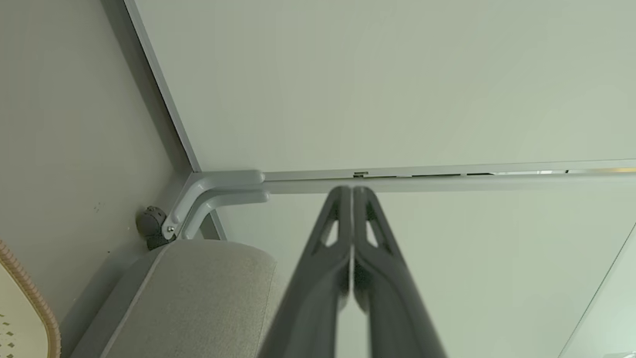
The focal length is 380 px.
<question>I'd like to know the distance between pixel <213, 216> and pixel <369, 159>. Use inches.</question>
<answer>18.3 inches.</answer>
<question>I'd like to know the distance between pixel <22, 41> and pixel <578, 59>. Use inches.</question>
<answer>37.2 inches.</answer>
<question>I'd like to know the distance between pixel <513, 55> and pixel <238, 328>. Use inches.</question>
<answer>27.1 inches.</answer>
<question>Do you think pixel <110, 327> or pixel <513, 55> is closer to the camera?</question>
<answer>Pixel <110, 327>.</answer>
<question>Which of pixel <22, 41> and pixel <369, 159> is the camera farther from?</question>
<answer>Pixel <369, 159>.</answer>
